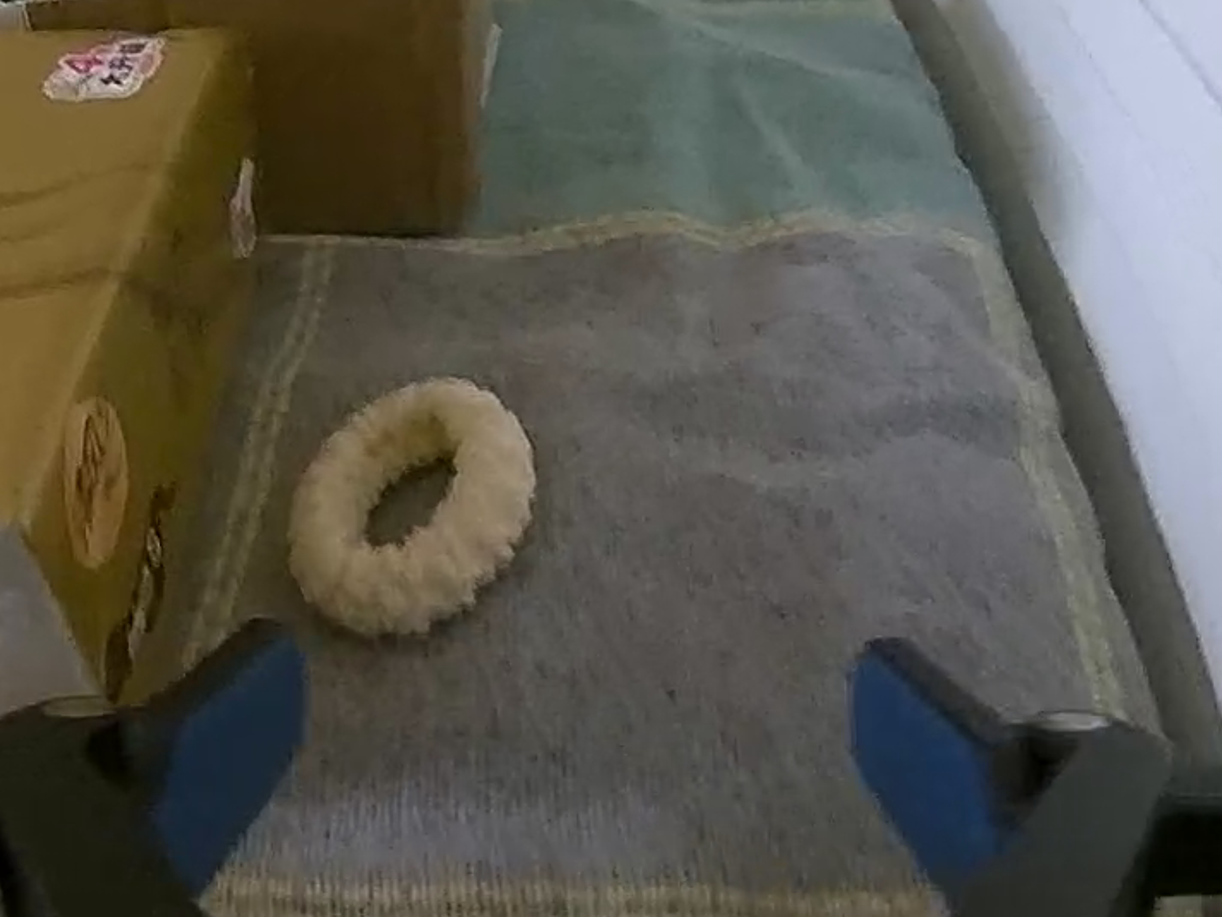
### Is a finger opening of 0.03 m wide enough for the cream scrunchie?
No.

### Which way does the cardboard box located at 371,74 have to go in the picture to reach the cream scrunchie? Up or down?
Down.

### Which lateral direction should the cardboard box located at 371,74 be displaced in so that it is horizontally centred in the frame, the camera remaining stationary?
Right.

